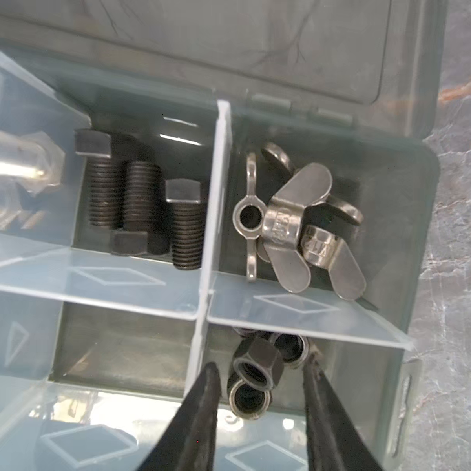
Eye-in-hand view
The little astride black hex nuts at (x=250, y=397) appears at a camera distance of 13.2 cm.
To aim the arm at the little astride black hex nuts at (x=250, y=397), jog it 0.3 cm to the left and 4.3 cm down.
